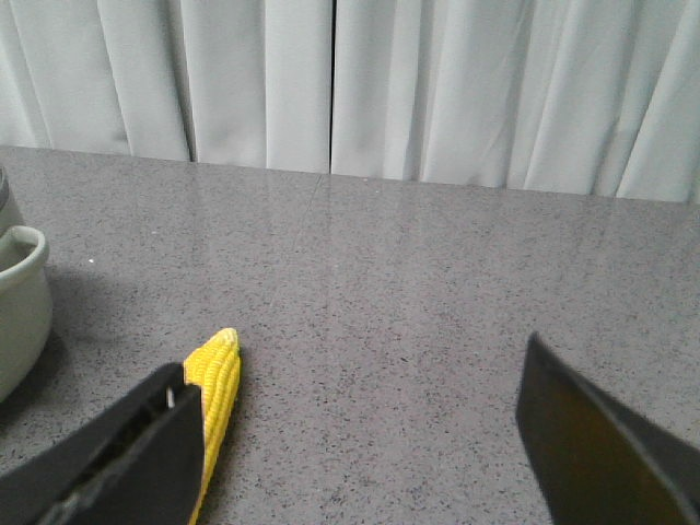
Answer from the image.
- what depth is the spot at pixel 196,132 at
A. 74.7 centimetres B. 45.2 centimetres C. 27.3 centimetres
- A.
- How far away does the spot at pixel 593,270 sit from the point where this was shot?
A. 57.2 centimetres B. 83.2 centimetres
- A.
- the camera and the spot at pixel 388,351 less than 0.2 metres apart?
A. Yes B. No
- B.
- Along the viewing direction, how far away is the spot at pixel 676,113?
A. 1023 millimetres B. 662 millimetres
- B.
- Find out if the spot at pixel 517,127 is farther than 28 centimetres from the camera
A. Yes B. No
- A.
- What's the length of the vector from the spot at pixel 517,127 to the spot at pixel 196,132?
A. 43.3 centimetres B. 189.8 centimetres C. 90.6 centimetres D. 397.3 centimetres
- A.
